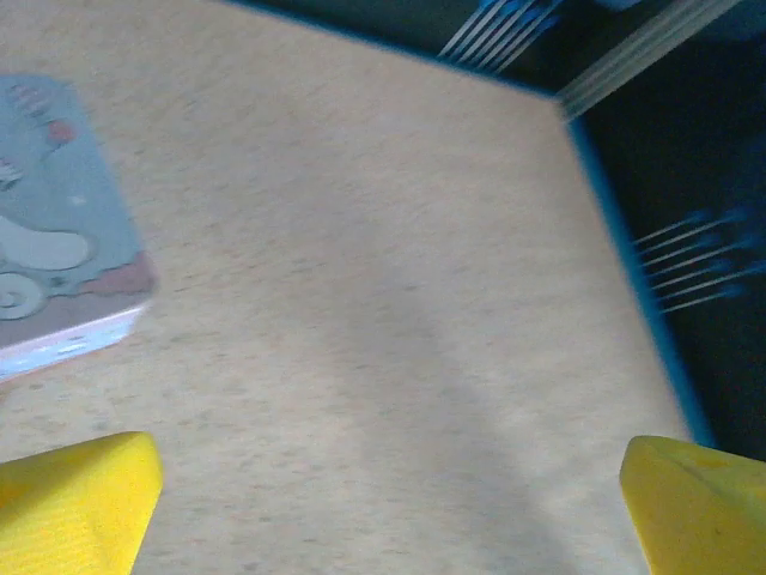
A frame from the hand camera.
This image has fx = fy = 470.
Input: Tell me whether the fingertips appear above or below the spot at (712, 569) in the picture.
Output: In the picture, the fingertips are above the spot at (712, 569).
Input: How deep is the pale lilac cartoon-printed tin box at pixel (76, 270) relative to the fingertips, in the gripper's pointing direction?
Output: Close to 11.9 cm.
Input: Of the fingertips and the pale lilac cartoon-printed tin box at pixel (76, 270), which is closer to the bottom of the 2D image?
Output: The fingertips are closer to the bottom edge than the pale lilac cartoon-printed tin box at pixel (76, 270).
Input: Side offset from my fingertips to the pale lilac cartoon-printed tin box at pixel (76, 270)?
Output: Close to 14.2 cm to the left.
